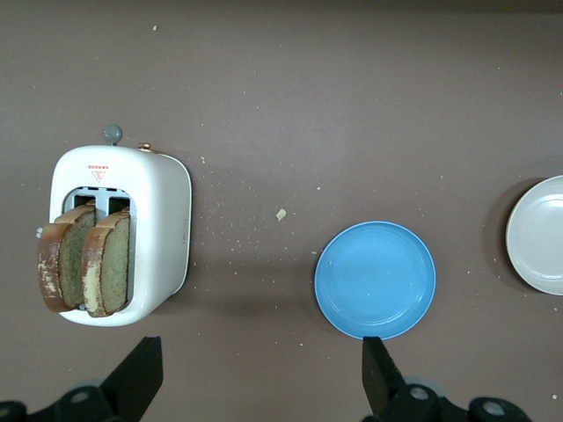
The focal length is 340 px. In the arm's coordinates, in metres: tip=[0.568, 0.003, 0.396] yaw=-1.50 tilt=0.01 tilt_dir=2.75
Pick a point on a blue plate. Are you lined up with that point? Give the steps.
Blue plate: at (376, 272)
Where the gripper would land: (279, 228)
Offset right in the picture ~ 0.158 m
Offset up in the picture ~ -0.075 m
Picture right, in the arm's axes = (cos(yaw), sin(yaw)) = (cos(-1.50), sin(-1.50)) = (0.071, -0.997)
Picture up, in the arm's axes = (-sin(yaw), cos(yaw)) = (0.997, 0.071)
Move = offset right * picture right + offset up * picture up = 0.158 * (0.071, -0.997) + (-0.075) * (0.997, 0.071) = (-0.064, -0.163) m
Target = tip + move = (0.568, 0.003) + (-0.064, -0.163) = (0.504, -0.160) m
Distance to move = sqrt((-0.064)**2 + (-0.163)**2) = 0.175 m
Lined up (within 0.02 m)? 0.175 >= 0.02, so no
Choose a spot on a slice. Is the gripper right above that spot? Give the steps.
Slice: at (62, 242)
Where the gripper would land: (279, 228)
Offset right in the picture ~ -0.215 m
Offset up in the picture ~ 0.021 m, ignoring height (the point only appears below the landing spot because of the viewpoint)
Picture right, in the arm's axes = (cos(yaw), sin(yaw)) = (cos(-1.50), sin(-1.50)) = (0.071, -0.997)
Picture up, in the arm's axes = (-sin(yaw), cos(yaw)) = (0.997, 0.071)
Move = offset right * picture right + offset up * picture up = -0.215 * (0.071, -0.997) + 0.021 * (0.997, 0.071) = (0.006, 0.216) m
Target = tip + move = (0.568, 0.003) + (0.006, 0.216) = (0.574, 0.219) m
Distance to move = sqrt(0.006**2 + 0.216**2) = 0.216 m
Lined up (within 0.02 m)? 0.216 >= 0.02, so no
